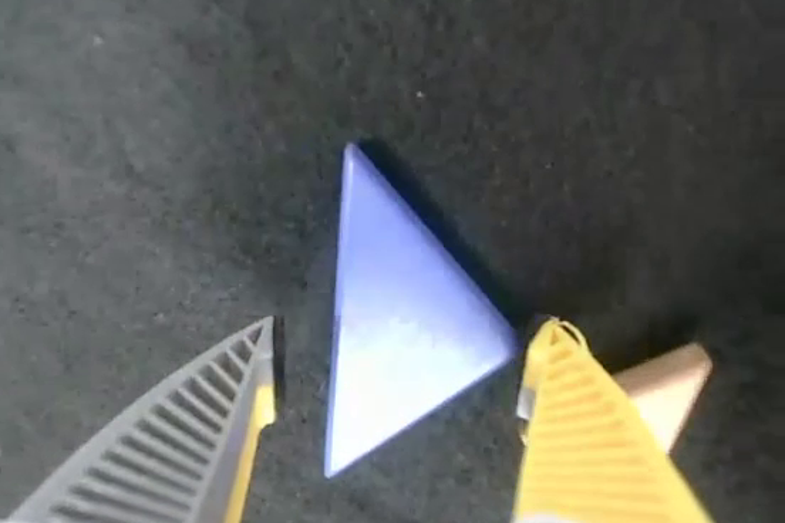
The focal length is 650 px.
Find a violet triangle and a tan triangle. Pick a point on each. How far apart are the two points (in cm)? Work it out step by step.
Violet triangle: at (404, 311), depth: about 11.4 cm
Tan triangle: at (671, 383), depth: about 11.2 cm
Gap across the image: about 4.7 cm
Depth gap = 11.4 - 11.2 = 0.2 cm
Total distance = sqrt(gap across the image^2 + depth gap^2) = sqrt(4.7^2 + 0.2^2) = 4.7 cm
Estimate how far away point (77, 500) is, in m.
0.083
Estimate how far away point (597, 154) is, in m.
0.104
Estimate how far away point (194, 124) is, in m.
0.115
